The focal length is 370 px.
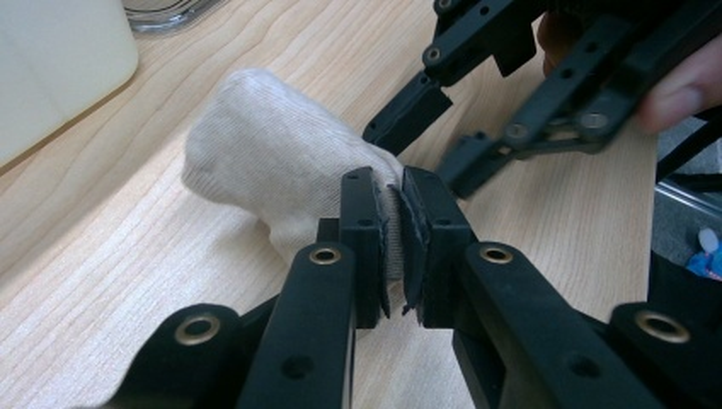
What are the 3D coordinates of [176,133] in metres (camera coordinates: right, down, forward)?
(-0.086, -0.033, 0.172)

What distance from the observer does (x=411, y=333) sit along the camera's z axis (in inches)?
5.36

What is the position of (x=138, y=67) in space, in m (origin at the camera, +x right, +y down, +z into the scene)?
(-0.116, -0.072, 0.191)

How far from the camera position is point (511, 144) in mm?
126

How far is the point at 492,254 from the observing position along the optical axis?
7.0 cm

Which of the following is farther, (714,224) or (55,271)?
(714,224)

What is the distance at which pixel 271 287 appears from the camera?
13.9 centimetres

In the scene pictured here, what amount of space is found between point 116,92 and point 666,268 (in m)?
0.390

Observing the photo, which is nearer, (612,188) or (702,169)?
(612,188)

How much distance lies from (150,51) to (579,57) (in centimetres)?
20.4

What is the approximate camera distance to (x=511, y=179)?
0.182 meters

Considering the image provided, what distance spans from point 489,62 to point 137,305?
22.7 centimetres

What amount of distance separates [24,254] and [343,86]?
157 millimetres

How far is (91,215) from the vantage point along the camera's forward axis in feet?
0.475

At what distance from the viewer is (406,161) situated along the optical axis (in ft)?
0.591

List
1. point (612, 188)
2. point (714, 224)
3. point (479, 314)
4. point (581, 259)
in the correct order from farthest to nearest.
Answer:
1. point (714, 224)
2. point (612, 188)
3. point (581, 259)
4. point (479, 314)

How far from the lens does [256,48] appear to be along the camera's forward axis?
0.694 ft

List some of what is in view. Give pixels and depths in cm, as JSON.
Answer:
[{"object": "sock", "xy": [275, 154], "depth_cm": 10.4}]
